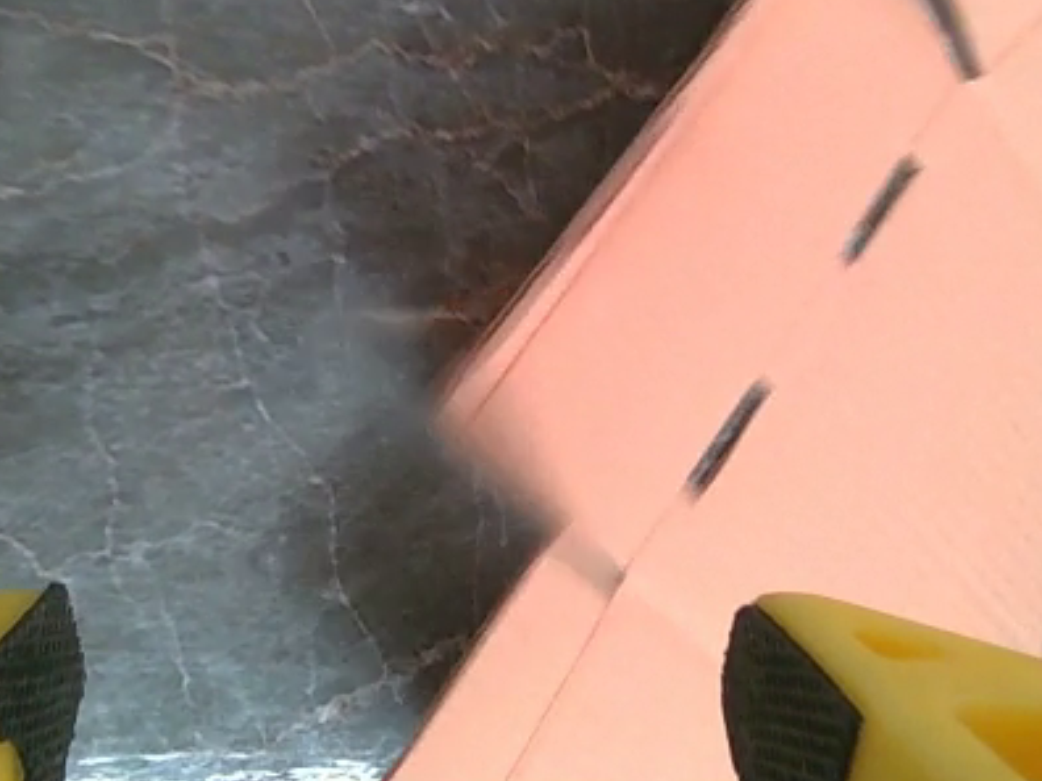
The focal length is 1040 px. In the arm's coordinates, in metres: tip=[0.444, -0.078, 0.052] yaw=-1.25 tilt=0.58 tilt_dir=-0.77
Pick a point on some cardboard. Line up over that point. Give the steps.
Cardboard: at (885, 337)
Where the gripper would land: (251, 490)
Gap right in the image ≈ 0.114 m
Gap up in the image ≈ 0.002 m
Image right, in the arm's axes = (cos(yaw), sin(yaw)) = (cos(-1.25), sin(-1.25)) = (0.315, -0.949)
Image up, in the arm's axes = (-sin(yaw), cos(yaw)) = (0.949, 0.315)
Move = gap right · image right + gap up · image up = 0.114 · (0.315, -0.949) + 0.002 · (0.949, 0.315) = (0.038, -0.108) m
Target = tip + move = (0.444, -0.078) + (0.038, -0.108) = (0.482, -0.186) m
Distance to move = √(0.038² + (-0.108)²) = 0.114 m
Lined up before the move (within 0.02 m)? 0.114 ≥ 0.02, so no
